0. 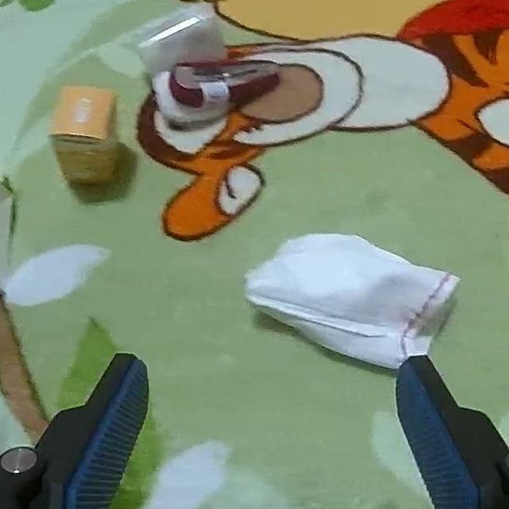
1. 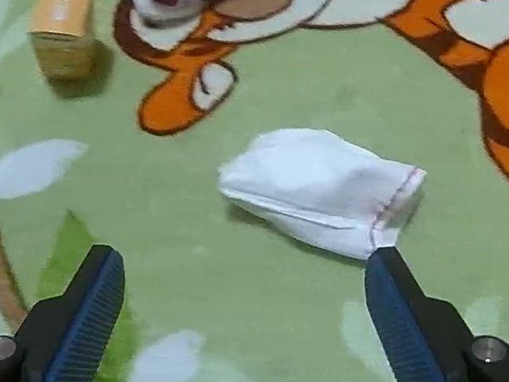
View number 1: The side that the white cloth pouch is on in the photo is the right.
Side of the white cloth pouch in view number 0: right.
